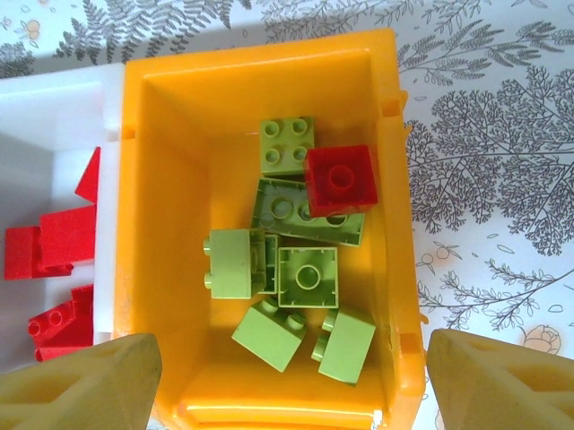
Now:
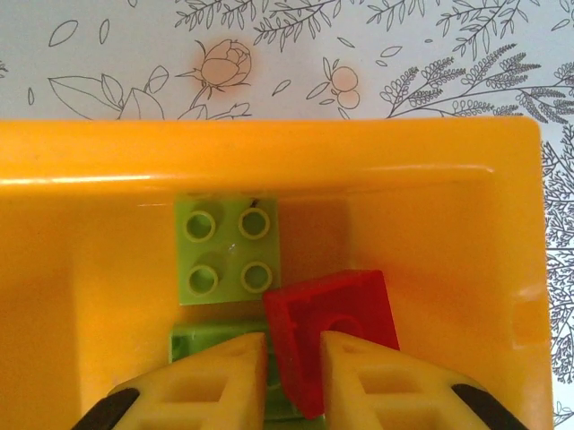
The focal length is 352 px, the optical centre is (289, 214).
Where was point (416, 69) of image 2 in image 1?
[408, 45]
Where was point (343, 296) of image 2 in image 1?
[341, 154]
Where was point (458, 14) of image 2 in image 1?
[438, 9]
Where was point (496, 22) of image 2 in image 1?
[466, 9]
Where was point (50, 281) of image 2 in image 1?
[202, 161]
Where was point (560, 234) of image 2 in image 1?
[529, 143]
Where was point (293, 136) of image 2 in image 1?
[289, 46]
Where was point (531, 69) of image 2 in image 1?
[496, 33]
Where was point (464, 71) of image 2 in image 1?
[443, 41]
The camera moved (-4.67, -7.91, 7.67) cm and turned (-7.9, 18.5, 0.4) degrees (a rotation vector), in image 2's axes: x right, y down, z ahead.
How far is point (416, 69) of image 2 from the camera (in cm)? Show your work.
Same point in image 1: (408, 45)
Lens distortion: small
Corrected for the turn = (408, 45) rotated by (7.9, -18.5, -0.4) degrees = (293, -8)
Shift in x = 293 − 416 = -123 px
Pixels from centre = 293 − 289 = 4 px
Depth = (focal length × move right − pixels from centre × move ahead) / shift = (352 × (-4.67) − 4 × 7.67) / (-123) = (-1643.84 − 30.68) / (-123) = -1674.52 / (-123) = 13.6 cm
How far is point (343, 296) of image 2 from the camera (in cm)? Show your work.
Same point in image 1: (341, 154)
Lens distortion: small
Corrected for the turn = (341, 154) rotated by (7.9, -18.5, -0.4) degrees = (225, 102)
Shift in y = 102 − 296 = -194 px
Pixels from centre = 102 − 214 = -112 px
Depth = (focal length × move down − pixels from centre × move ahead) / shift = (352 × (-7.91) − (-112) × 7.67) / (-194) = (-2784.32 − (-859.04)) / (-194) = -1925.28 / (-194) = 9.9 cm
